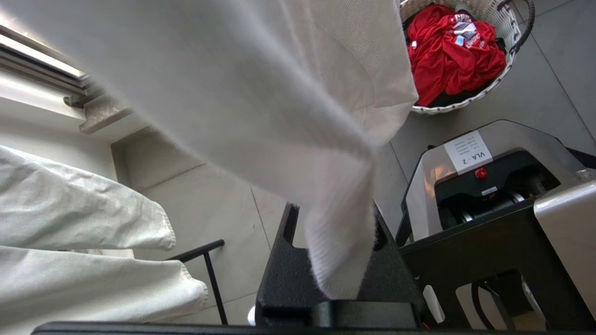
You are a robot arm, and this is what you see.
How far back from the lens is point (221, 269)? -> Somewhere near 138 cm.
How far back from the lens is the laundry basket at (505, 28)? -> Somewhere near 83 cm.
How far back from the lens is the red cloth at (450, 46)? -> Somewhere near 82 cm.
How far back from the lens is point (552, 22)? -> Somewhere near 107 cm.
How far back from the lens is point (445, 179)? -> Somewhere near 89 cm.
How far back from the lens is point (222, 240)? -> Somewhere near 137 cm.
